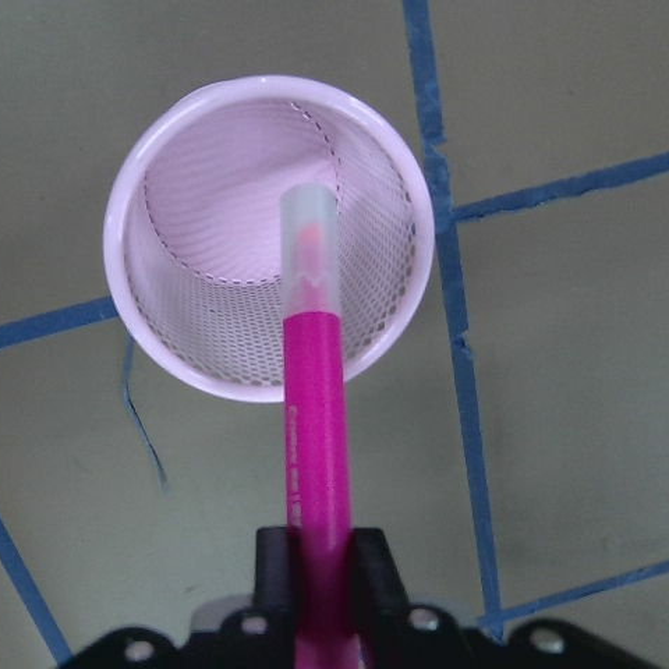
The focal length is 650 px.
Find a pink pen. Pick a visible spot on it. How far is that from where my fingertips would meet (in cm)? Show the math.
Where the fingertips would meet: pixel (319, 567), depth ~ 16.0 cm
Pink pen: pixel (311, 291), depth ~ 17.3 cm
Forward = object depth - fingertip depth = 17.3 - 16.0 = 1.3 cm
Right of the fingertips ~ -0.1 cm
Down from the fingertips ~ -6.9 cm
Distance = sqrt(forward**2 + right**2 + down**2) = sqrt(1.3**2 + (-0.1)**2 + (-6.9)**2) = 7.0 cm
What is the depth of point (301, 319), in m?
0.170
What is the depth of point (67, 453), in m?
0.303
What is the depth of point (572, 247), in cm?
29.5
